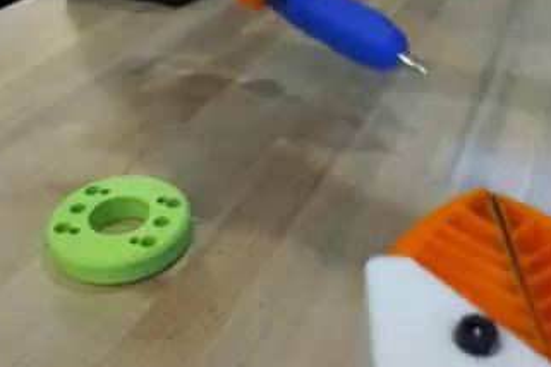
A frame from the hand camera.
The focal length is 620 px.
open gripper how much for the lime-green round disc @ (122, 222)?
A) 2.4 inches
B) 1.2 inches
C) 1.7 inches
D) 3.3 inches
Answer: D)
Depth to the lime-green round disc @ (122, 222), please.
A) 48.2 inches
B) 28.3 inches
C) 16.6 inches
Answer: C)
